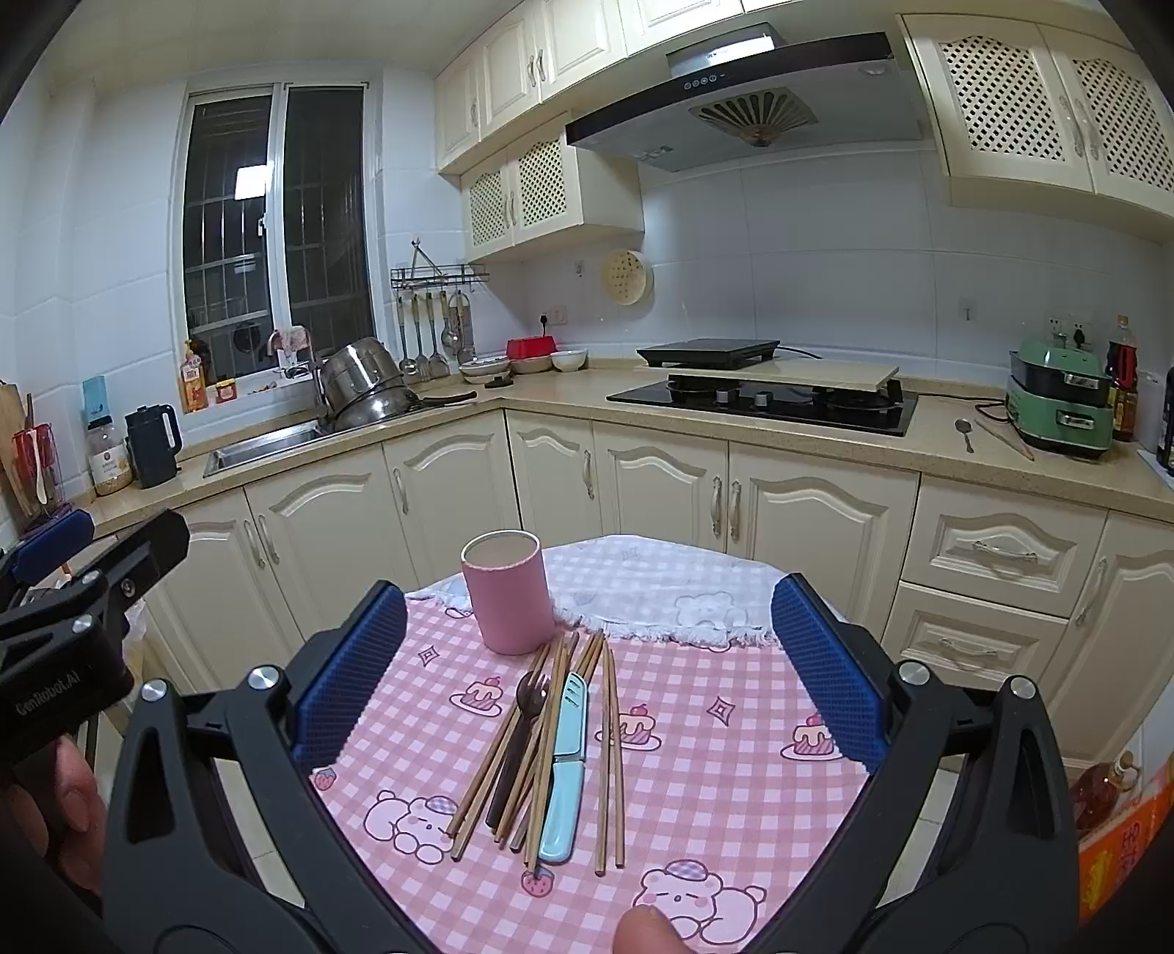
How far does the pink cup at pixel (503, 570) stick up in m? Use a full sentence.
The pink cup at pixel (503, 570) stands 0.107 m high.
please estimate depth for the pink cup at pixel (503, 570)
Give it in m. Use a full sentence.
Seen from the camera, the pink cup at pixel (503, 570) lies at a depth of 0.406 m.
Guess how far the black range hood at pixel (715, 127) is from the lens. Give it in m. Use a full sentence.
From the lens, the black range hood at pixel (715, 127) is about 0.987 m away.
